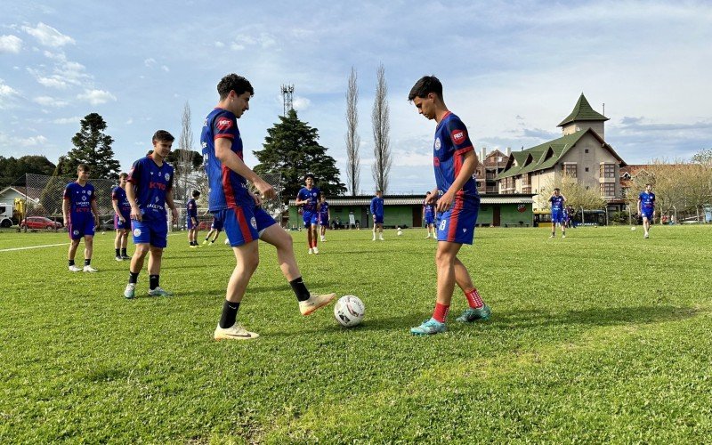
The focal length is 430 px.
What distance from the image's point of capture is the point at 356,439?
2176mm

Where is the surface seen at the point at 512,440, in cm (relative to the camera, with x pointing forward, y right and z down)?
(211, 76, 107)

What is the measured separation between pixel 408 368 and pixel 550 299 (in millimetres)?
3089

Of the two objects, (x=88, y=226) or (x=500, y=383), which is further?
(x=88, y=226)

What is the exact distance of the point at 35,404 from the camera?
260 centimetres

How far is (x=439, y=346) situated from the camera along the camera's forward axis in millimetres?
3561

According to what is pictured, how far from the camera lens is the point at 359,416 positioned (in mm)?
2371

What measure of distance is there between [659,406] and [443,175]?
2.55 m

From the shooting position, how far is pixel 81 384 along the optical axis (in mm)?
2883

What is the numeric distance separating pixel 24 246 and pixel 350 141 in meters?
45.5

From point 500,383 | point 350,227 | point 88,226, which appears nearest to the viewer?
point 500,383

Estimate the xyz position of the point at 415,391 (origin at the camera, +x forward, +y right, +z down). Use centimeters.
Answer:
(270, 37, 105)

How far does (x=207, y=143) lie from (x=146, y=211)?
2.67 metres

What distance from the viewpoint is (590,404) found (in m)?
2.44

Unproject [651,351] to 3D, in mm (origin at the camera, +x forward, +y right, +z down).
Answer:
(3273, 2241, 974)

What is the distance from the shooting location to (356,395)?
267 cm

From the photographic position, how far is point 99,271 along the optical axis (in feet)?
30.5

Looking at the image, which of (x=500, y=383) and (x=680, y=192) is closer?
(x=500, y=383)

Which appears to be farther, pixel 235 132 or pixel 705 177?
pixel 705 177

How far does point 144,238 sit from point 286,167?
5192 cm

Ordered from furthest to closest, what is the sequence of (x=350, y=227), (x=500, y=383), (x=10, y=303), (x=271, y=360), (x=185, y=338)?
(x=350, y=227), (x=10, y=303), (x=185, y=338), (x=271, y=360), (x=500, y=383)

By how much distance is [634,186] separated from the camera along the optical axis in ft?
203

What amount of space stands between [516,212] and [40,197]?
182 feet
